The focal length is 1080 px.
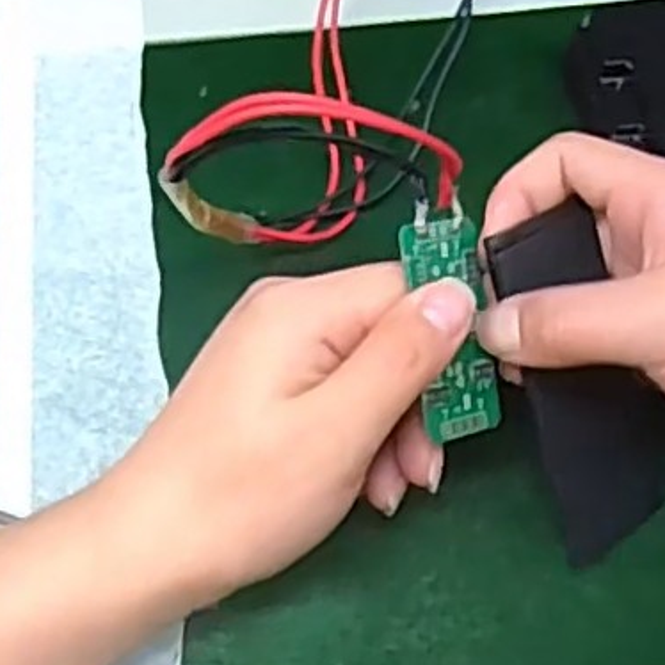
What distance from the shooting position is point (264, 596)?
0.308 metres

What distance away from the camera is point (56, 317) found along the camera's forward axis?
33.9cm

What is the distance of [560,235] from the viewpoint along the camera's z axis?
0.292m

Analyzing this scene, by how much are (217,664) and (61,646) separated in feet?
0.173

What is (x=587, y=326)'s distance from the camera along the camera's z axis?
25.4 centimetres

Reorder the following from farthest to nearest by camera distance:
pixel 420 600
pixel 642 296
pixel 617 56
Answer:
1. pixel 617 56
2. pixel 420 600
3. pixel 642 296

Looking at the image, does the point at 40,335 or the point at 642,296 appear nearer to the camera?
the point at 642,296

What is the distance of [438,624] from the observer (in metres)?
0.306

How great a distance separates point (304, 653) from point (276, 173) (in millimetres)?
154

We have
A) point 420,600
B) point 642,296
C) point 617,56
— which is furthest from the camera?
point 617,56

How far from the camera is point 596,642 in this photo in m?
0.305

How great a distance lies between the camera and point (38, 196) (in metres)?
0.358

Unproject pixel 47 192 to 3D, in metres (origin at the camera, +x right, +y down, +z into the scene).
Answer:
(-0.094, -0.046, 0.358)

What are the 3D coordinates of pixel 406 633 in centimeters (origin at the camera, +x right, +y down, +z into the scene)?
(2.1, 8.3, 30.4)

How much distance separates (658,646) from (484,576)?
5.1 cm

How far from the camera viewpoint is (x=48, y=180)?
36.0 centimetres

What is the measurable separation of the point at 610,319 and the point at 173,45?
206 millimetres

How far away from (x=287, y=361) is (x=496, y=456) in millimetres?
91

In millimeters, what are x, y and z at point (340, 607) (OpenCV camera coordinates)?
(2, 76, 307)

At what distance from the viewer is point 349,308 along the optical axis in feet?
0.876

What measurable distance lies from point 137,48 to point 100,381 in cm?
12.6

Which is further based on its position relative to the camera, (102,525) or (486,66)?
(486,66)

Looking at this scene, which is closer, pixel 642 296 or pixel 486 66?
pixel 642 296
